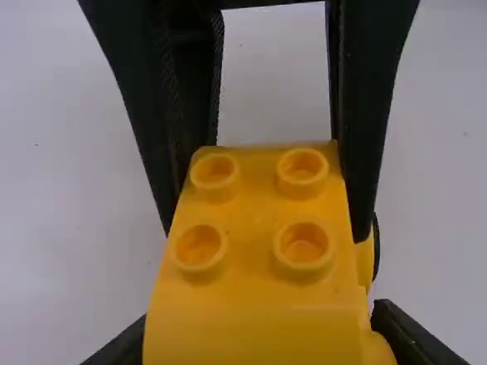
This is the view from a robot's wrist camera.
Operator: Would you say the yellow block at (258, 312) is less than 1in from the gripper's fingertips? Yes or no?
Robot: No.
